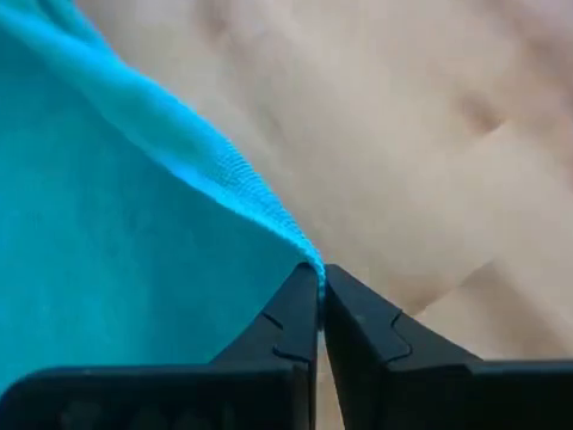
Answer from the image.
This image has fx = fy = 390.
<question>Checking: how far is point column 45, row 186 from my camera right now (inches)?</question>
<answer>~8.8 inches</answer>
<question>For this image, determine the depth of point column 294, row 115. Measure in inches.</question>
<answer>~8.0 inches</answer>
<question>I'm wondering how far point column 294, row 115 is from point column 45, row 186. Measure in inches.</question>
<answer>~5.9 inches</answer>
